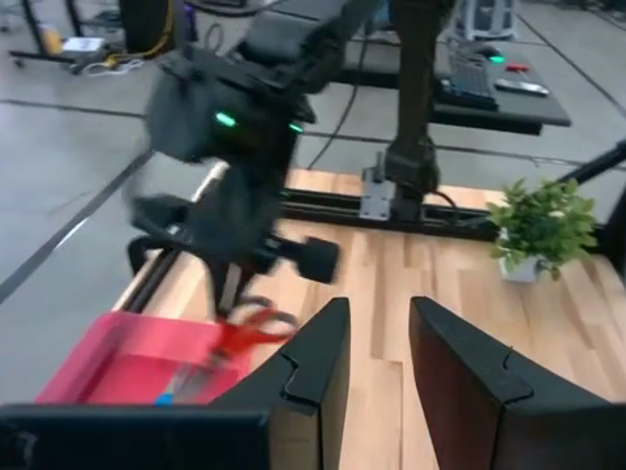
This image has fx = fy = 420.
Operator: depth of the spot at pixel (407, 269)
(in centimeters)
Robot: About 67.8 cm
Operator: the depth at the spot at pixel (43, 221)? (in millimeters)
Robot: About 2210 mm
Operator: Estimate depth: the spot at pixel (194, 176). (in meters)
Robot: About 2.594 m
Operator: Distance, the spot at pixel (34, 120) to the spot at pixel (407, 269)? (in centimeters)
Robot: About 336.8 cm
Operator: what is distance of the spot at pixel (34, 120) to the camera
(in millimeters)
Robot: About 3141 mm
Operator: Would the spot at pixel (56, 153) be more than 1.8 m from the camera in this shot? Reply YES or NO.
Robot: YES
